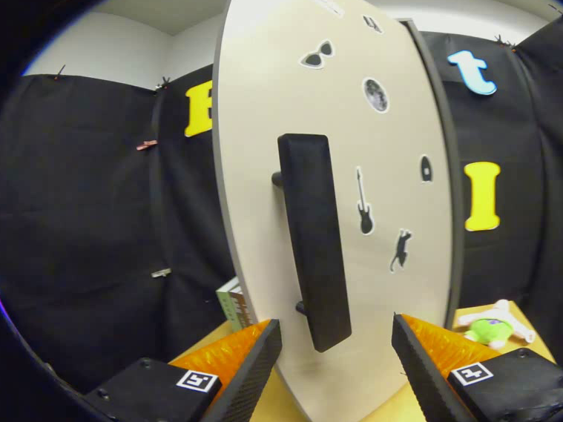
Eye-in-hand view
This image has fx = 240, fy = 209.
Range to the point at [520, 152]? Roughly 0.541 m
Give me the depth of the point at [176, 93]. Roughly 0.939 m
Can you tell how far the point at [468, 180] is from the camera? Roughly 0.644 m
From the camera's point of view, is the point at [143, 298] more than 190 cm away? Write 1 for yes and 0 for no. 0
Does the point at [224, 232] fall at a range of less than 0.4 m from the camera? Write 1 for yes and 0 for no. 0
